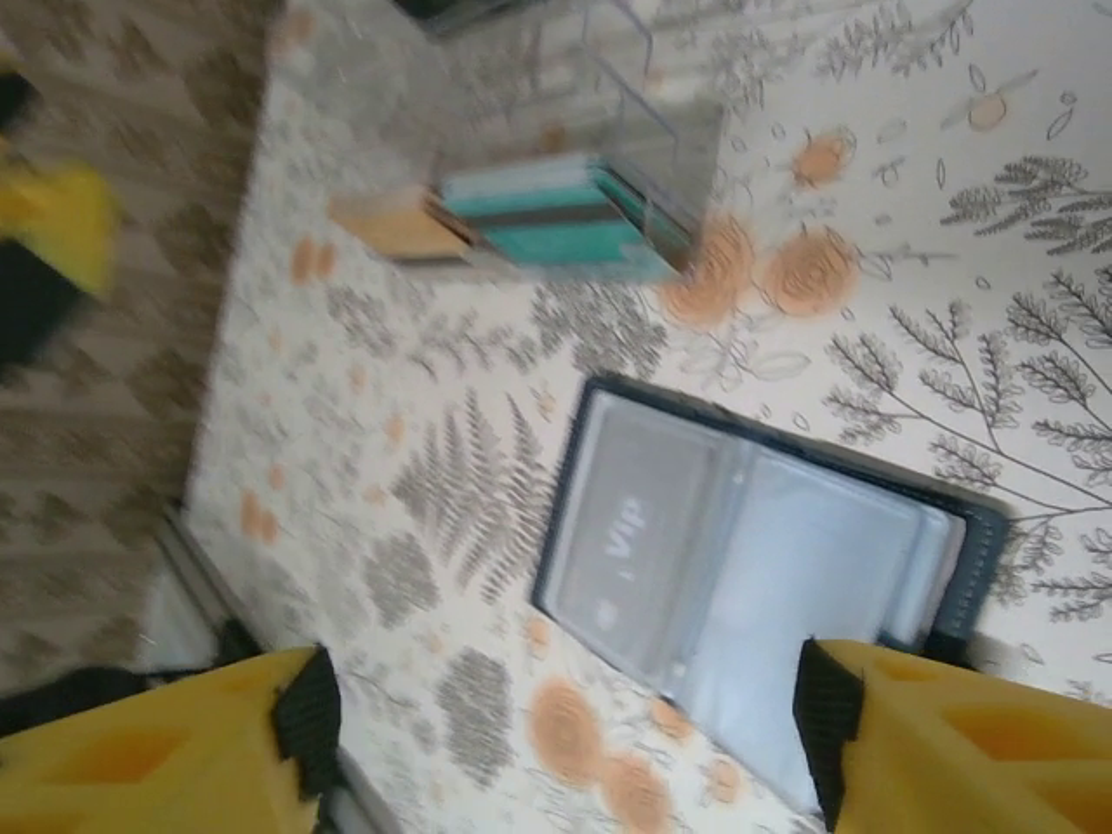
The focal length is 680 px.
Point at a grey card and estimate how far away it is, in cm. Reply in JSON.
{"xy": [640, 553], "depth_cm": 25.0}
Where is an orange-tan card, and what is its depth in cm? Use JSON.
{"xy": [391, 223], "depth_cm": 31.8}
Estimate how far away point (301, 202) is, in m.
0.51
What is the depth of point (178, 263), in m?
0.64
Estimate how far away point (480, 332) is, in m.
0.34
